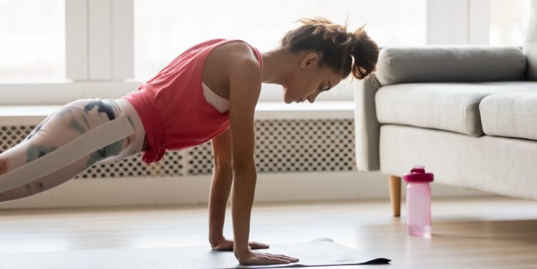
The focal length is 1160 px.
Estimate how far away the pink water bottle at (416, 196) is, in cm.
380.8
